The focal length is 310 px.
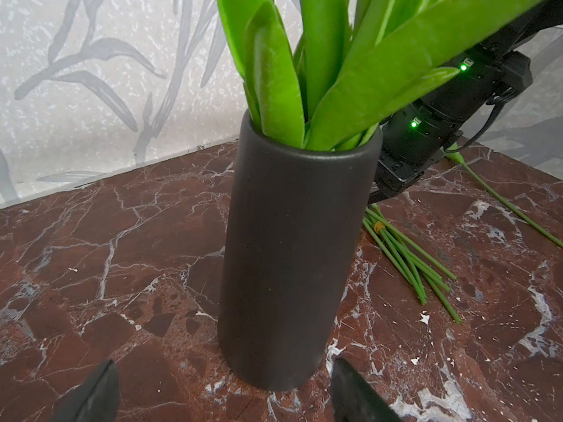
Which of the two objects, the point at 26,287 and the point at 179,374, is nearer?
the point at 179,374

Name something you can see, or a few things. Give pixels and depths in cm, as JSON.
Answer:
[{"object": "black cylindrical vase", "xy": [294, 261], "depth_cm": 17.8}]

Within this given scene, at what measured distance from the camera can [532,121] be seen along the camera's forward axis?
2.100 ft

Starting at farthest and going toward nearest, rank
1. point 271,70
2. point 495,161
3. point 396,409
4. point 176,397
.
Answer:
point 495,161
point 396,409
point 176,397
point 271,70

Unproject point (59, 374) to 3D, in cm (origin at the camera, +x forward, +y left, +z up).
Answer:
(24.3, 19.7, -13.7)

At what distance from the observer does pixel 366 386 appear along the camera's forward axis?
86 millimetres

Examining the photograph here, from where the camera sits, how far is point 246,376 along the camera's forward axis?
0.859 ft

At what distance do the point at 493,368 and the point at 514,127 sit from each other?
49.8 cm

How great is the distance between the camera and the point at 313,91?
147mm

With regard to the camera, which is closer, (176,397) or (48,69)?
(176,397)

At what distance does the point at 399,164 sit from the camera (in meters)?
0.354

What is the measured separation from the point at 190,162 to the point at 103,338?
30.0 centimetres

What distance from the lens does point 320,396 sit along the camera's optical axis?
0.905 ft

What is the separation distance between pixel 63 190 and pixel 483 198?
637 mm

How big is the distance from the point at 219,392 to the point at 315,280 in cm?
14.9

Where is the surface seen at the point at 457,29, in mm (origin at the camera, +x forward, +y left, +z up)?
(100, -50, 50)

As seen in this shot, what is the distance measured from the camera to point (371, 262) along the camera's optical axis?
39.6 cm

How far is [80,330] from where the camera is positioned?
274 mm
